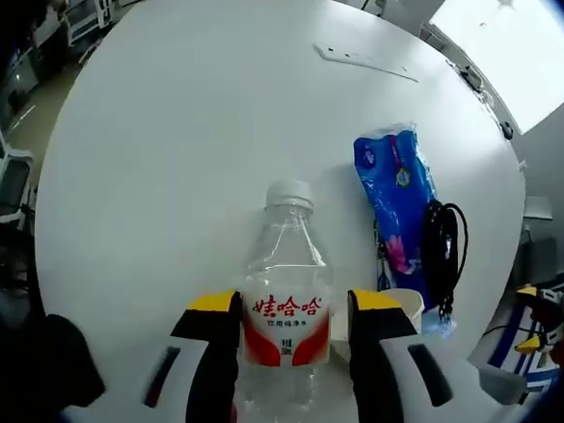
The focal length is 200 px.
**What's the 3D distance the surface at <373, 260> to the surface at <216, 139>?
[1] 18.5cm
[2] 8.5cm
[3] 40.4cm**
1

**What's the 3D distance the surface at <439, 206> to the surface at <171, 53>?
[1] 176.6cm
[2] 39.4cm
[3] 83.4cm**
2

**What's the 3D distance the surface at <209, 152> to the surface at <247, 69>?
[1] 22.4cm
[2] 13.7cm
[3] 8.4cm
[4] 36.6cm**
2

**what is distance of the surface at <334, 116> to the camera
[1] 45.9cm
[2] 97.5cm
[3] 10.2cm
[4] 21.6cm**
4

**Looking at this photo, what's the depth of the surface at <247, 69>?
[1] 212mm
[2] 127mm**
1

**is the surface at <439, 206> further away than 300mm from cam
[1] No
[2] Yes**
1

